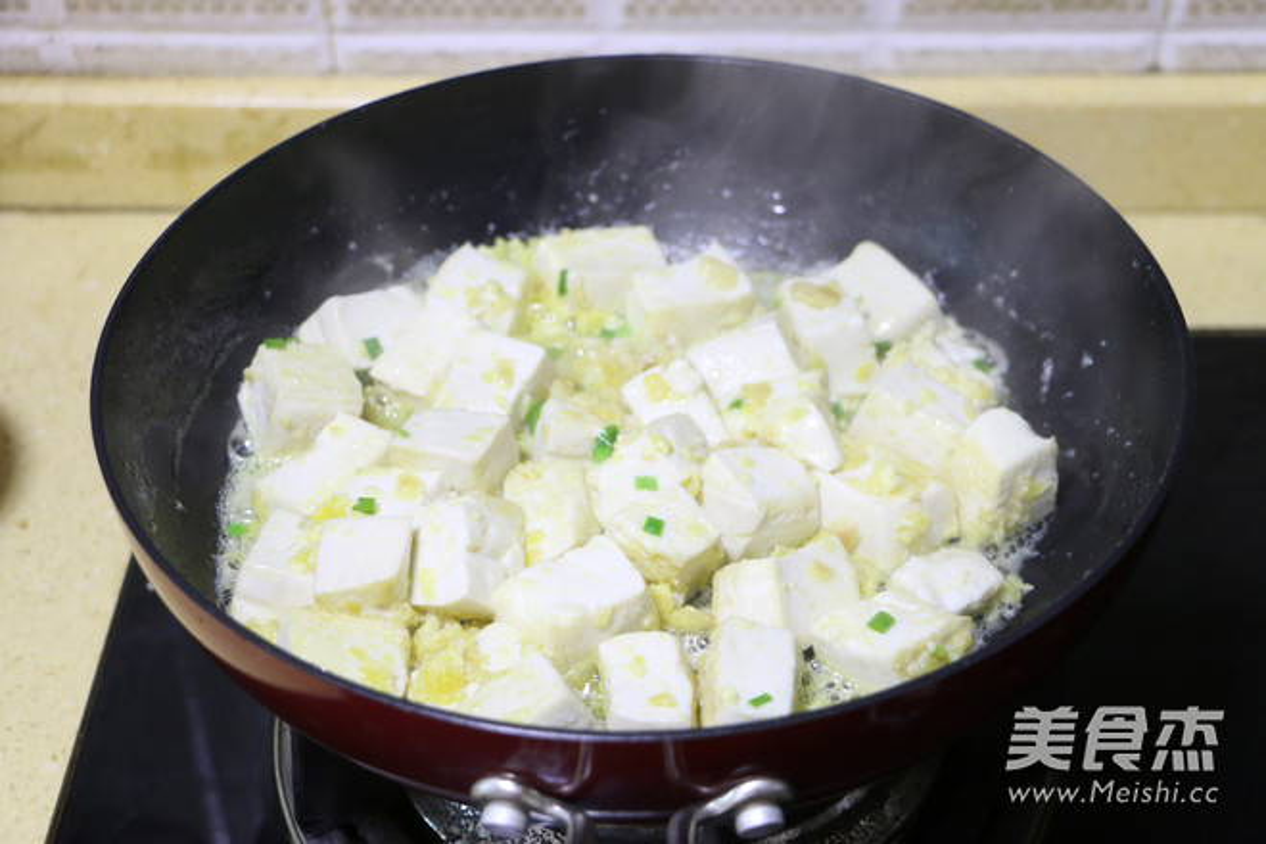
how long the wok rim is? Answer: about 26.8 cm
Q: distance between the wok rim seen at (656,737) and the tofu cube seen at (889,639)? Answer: about 11.8 cm
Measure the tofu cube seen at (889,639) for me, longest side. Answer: about 4.4 cm
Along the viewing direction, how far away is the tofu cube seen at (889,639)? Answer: about 54.4 cm
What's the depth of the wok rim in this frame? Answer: about 44.7 cm
